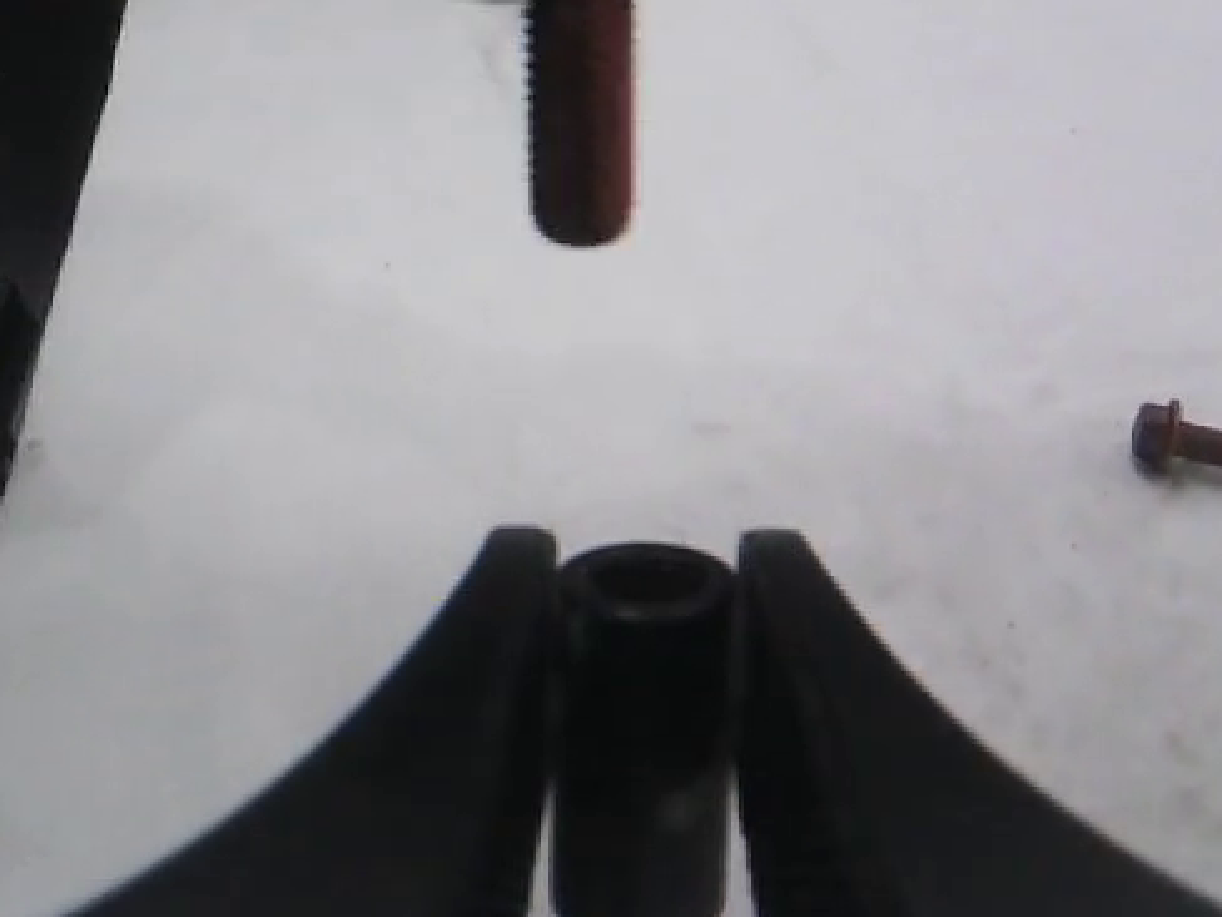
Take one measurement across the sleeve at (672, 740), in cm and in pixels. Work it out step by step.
Physical span: about 1.5 cm
Edge pixels: (560, 737), (735, 742)
Apparent span = sqrt((735 - 560)^2 + (742 - 737)^2) = 175 px
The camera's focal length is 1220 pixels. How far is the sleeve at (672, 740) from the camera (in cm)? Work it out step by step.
Depth = focal length * physical span / apparent span = 1220 * 1.5 / 175 = 10.5 cm
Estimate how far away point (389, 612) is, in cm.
32.2
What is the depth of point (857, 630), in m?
0.096
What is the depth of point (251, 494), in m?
0.356
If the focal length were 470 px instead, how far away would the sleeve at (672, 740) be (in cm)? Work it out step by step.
Depth = focal length * physical span / apparent span = 470 * 1.5 / 175 = 4.0 cm
